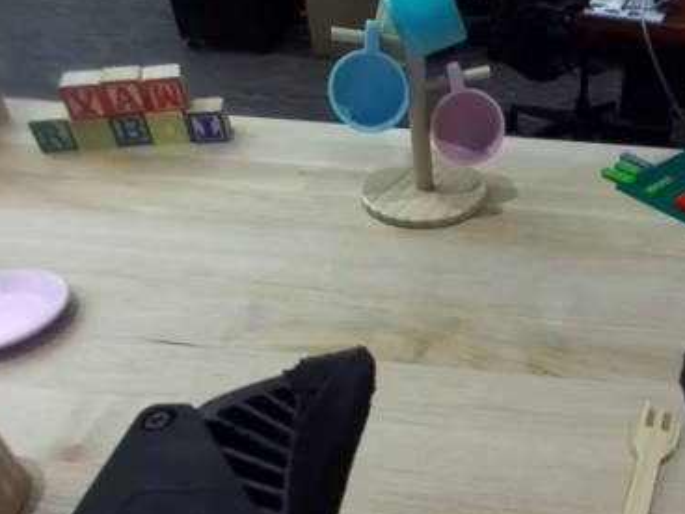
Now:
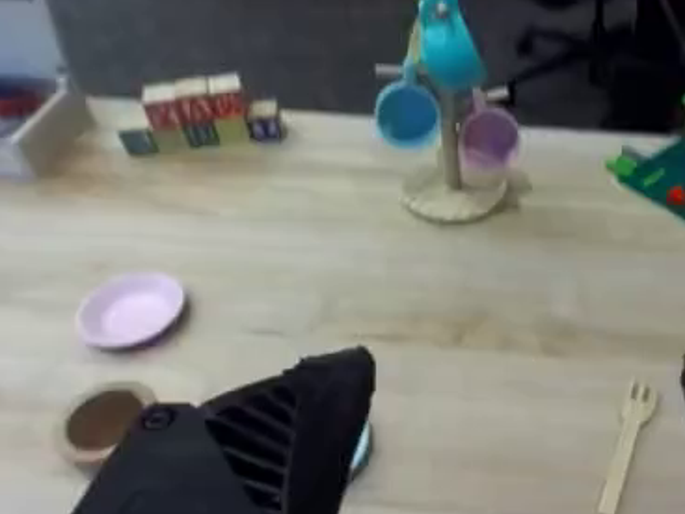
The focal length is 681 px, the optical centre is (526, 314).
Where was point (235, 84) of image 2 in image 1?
[174, 74]
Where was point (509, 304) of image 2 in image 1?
[486, 314]
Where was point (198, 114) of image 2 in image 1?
[126, 104]
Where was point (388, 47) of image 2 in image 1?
hidden
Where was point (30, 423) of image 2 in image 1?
out of view
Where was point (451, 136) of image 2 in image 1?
[421, 123]
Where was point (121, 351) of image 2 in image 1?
out of view
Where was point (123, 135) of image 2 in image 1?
[35, 127]
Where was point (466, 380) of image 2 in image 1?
[427, 402]
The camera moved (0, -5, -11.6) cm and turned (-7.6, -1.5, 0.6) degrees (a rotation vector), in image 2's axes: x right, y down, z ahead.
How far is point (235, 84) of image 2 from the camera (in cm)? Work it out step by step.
In image 1: (174, 74)
Lens distortion: small
With the camera's turn undone = (174, 74) rotated by (7.6, 1.5, -0.6) degrees = (174, -25)
Shift in y = -25 - 84 = -109 px
Pixels from centre = -25 - 314 = -339 px
Depth = (focal length * move down - pixels from centre * move ahead) / shift = (681 * (-5) - (-339) * (-11.6)) / (-109) = (-3405 - 3932.4) / (-109) = -7337.4 / (-109) = 67.3 cm
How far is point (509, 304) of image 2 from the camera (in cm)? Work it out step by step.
In image 1: (486, 314)
Lens distortion: small
With the camera's turn undone = (486, 314) rotated by (7.6, 1.5, -0.6) degrees = (503, 224)
Shift in y = 224 - 304 = -80 px
Pixels from centre = 224 - 314 = -90 px
Depth = (focal length * move down - pixels from centre * move ahead) / shift = (681 * (-5) - (-90) * (-11.6)) / (-80) = (-3405 - 1044) / (-80) = -4449 / (-80) = 55.6 cm
